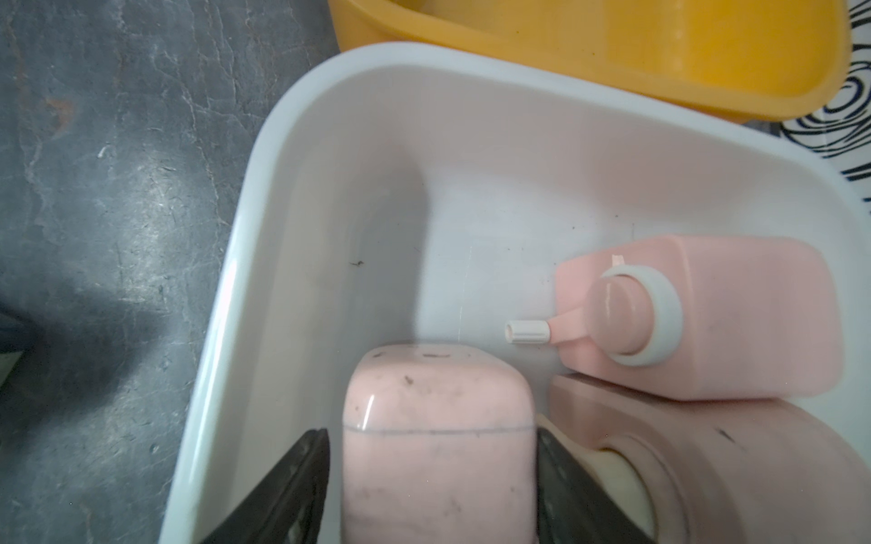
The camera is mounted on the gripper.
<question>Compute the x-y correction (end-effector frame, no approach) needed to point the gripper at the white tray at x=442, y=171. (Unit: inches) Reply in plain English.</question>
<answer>Approximately 0.3 in to the right and 2.4 in up.</answer>
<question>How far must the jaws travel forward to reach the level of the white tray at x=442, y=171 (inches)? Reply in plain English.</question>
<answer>Approximately 3.7 in.</answer>
